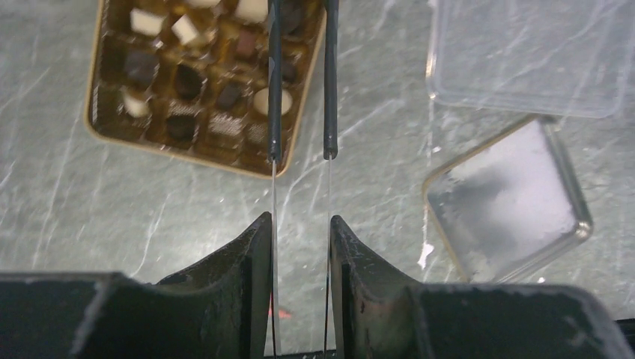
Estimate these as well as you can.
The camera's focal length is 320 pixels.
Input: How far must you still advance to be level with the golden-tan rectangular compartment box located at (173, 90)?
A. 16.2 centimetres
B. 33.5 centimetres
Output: A.
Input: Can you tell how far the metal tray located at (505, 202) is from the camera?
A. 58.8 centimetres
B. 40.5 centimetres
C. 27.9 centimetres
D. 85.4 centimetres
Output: B.
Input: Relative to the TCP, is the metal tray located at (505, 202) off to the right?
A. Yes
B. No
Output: A.
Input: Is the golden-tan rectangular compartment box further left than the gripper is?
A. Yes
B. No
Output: A.
